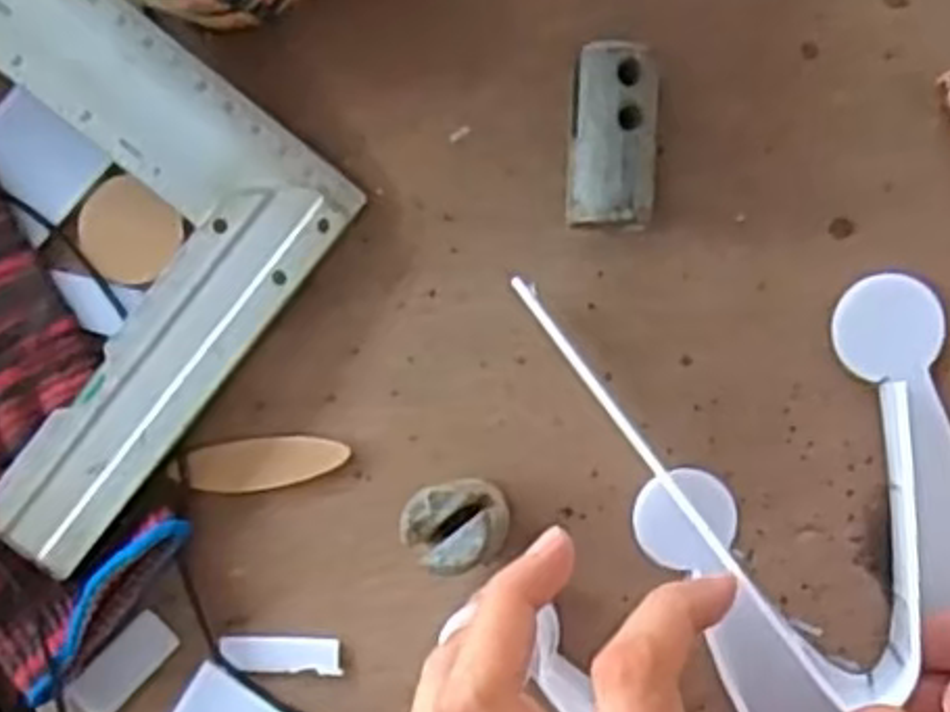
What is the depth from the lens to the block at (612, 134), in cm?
36.7
